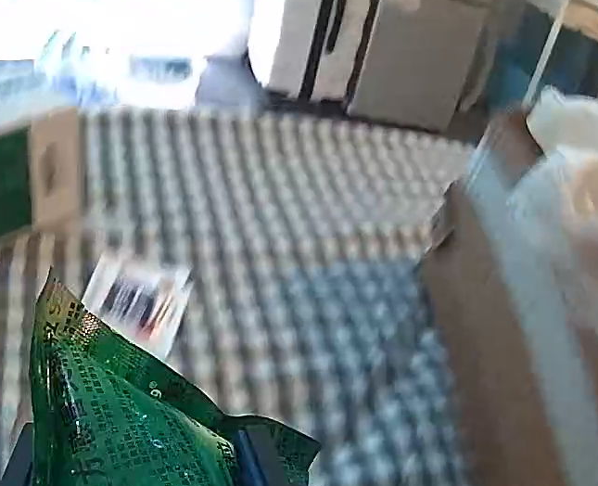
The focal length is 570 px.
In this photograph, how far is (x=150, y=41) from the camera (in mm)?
1423

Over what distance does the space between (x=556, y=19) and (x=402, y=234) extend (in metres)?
1.598

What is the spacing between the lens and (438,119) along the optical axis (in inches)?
74.88

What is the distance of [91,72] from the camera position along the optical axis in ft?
4.678

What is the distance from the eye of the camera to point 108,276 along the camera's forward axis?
1.092 feet

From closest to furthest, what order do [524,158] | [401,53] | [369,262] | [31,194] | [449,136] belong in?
[524,158] → [31,194] → [369,262] → [401,53] → [449,136]

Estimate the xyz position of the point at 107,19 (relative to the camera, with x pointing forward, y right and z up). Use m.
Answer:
(1.502, -0.518, 0.661)

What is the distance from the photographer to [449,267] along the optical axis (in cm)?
36.0

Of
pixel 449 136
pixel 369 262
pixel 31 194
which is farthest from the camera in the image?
pixel 449 136

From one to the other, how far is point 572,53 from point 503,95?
43.0 centimetres

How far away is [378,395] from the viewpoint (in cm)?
33.1

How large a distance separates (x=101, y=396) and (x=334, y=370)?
0.835 ft

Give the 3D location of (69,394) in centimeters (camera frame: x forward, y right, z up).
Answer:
(8.5, -3.7, -2.5)

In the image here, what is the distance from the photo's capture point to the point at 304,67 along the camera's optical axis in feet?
5.483

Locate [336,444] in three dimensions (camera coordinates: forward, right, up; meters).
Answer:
(0.304, 0.024, -0.109)

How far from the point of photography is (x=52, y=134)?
314 millimetres

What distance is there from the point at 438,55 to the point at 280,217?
1497 mm

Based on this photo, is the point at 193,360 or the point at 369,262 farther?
the point at 369,262

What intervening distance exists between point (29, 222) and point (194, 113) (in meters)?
0.178

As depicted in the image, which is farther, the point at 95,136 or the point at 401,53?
the point at 401,53

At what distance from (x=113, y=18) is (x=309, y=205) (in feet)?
4.159

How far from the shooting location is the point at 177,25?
4.681ft

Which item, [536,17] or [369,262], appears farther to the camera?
[536,17]
